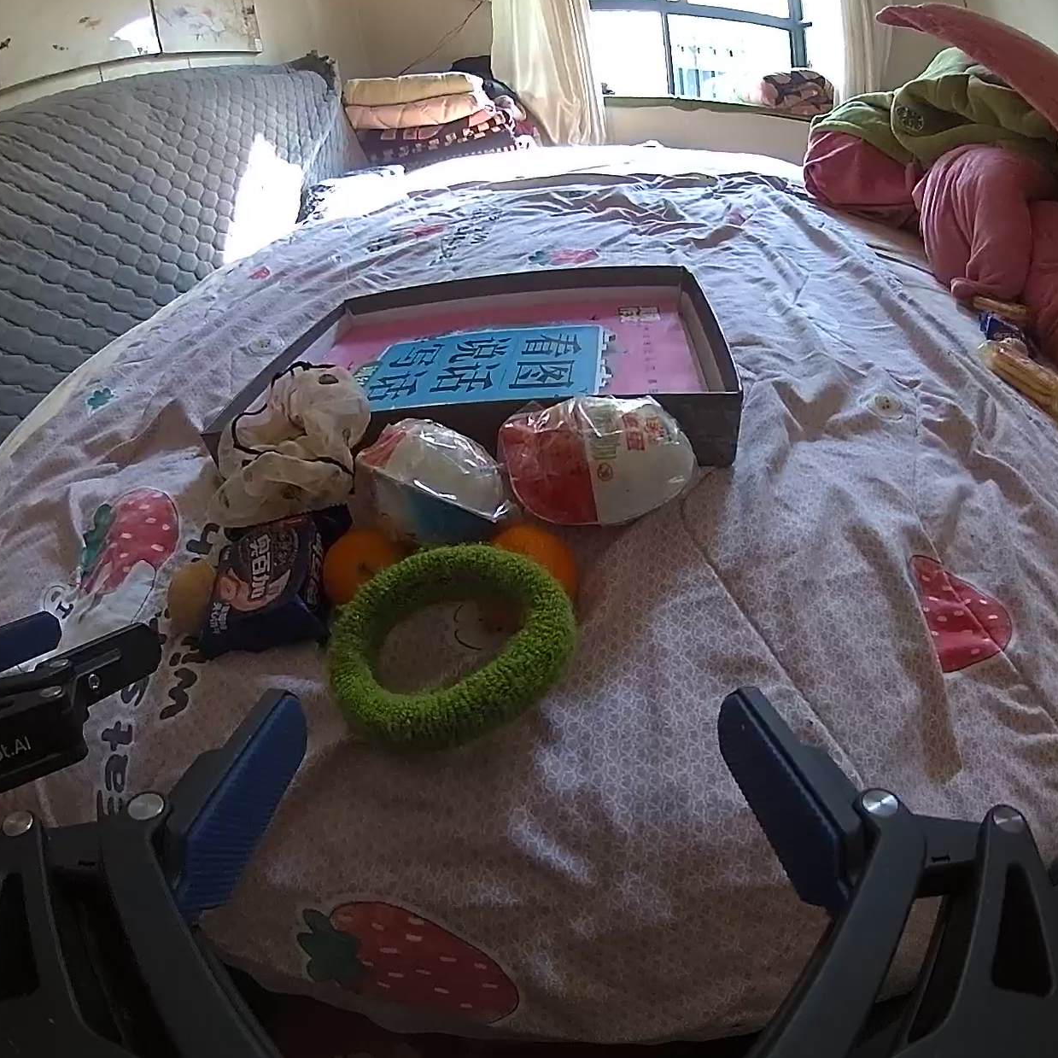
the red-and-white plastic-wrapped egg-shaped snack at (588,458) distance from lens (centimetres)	18.6
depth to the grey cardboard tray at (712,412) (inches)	8.5
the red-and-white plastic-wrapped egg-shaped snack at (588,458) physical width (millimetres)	69
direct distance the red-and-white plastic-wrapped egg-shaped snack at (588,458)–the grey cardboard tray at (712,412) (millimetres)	74
